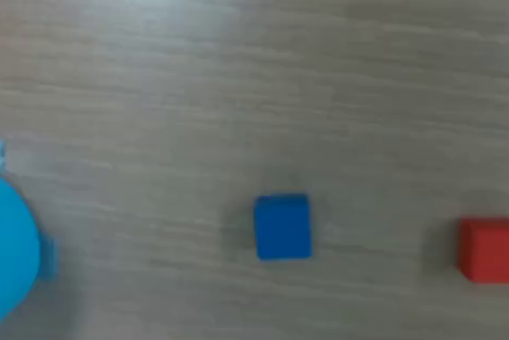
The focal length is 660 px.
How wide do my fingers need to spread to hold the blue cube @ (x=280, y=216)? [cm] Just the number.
2.4
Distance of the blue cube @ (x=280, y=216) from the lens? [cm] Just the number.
29.8
